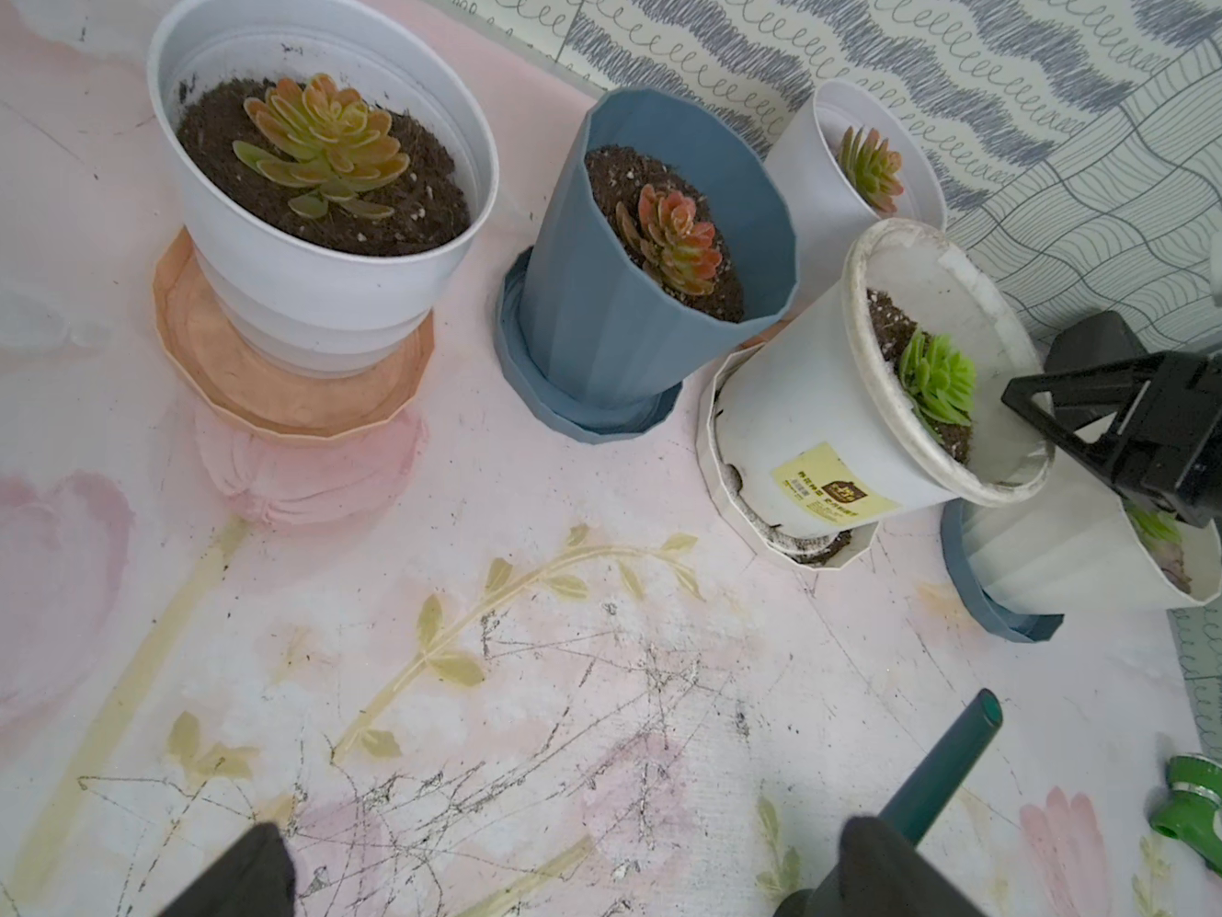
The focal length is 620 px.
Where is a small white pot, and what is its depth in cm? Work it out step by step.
Position in the image: (323, 309)
Edge pixels: (183, 207), (486, 121)
Apparent size = √((486 - 183)² + (207 - 121)²) = 315 px
Physical size ≈ 13.3 cm
Distance = focal length × physical size / apparent size = 620 × 13.3 / 315 = 26.2 cm
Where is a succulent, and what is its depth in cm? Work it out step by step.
Position in the image: (316, 121)
Edge pixels: (297, 188), (360, 96)
Apparent size = √((360 - 297)² + (188 - 96)²) = 112 px
Physical size ≈ 4.5 cm
Distance = focal length × physical size / apparent size = 620 × 4.5 / 112 = 24.9 cm
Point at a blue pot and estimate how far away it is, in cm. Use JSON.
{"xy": [611, 337], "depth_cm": 31.8}
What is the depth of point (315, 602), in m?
0.300
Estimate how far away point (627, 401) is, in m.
0.380
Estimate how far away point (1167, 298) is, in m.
0.675
